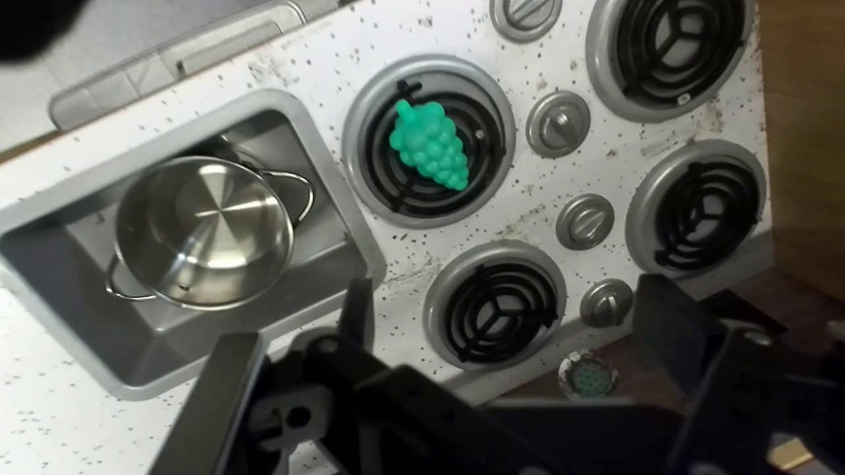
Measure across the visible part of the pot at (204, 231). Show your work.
Real size ~ 12.6 cm
Edges: (126, 194), (282, 272)
Size in pixels = sqrt((282 - 126)**2 + (272 - 194)**2) = 174 px
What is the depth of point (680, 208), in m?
0.42
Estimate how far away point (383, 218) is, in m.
0.37
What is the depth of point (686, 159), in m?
0.41
